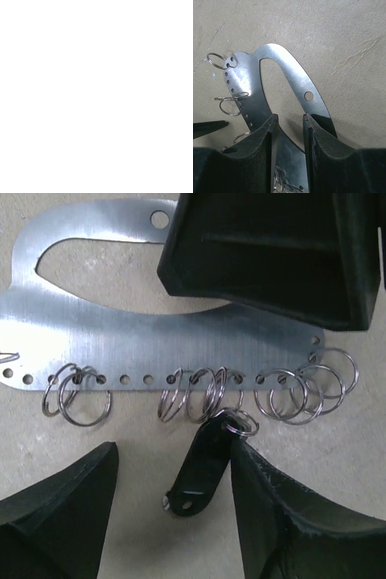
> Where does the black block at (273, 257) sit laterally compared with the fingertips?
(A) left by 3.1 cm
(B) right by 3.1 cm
(B) right by 3.1 cm
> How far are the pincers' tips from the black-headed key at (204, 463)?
1.6 cm.
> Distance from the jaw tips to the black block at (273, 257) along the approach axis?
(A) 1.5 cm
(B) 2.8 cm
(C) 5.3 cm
(A) 1.5 cm
